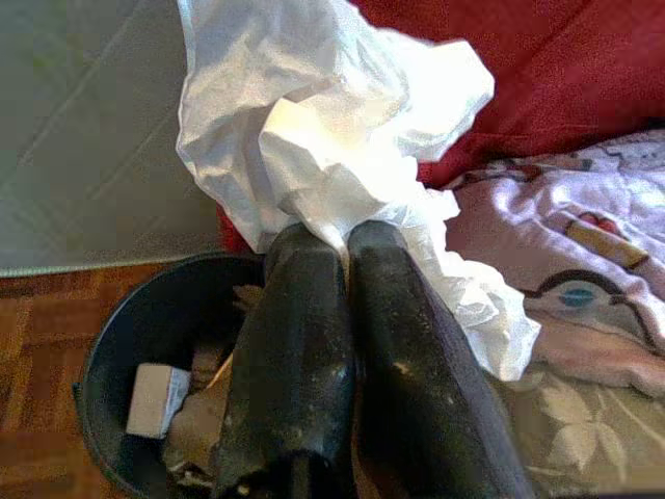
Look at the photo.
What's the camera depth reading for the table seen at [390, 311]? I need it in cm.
I can't tell, because I don't see any table.

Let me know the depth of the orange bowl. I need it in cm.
I can't answer that: there isn't an orange bowl in the photo.

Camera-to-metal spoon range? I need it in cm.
I can't spot any metal spoon.

Locate the crumpled white paper with one point.
[333, 124]

Find a small white box and give the pixel.
[156, 400]

